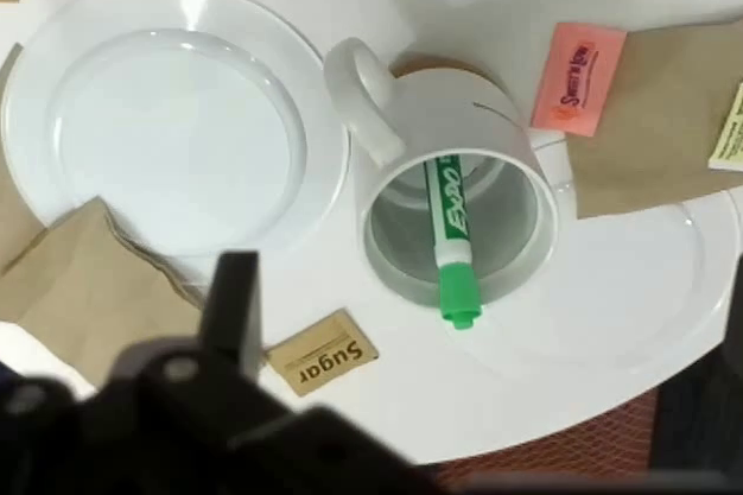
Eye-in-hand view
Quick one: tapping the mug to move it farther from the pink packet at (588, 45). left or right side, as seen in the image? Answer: right
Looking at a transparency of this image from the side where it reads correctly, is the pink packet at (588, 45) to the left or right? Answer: right
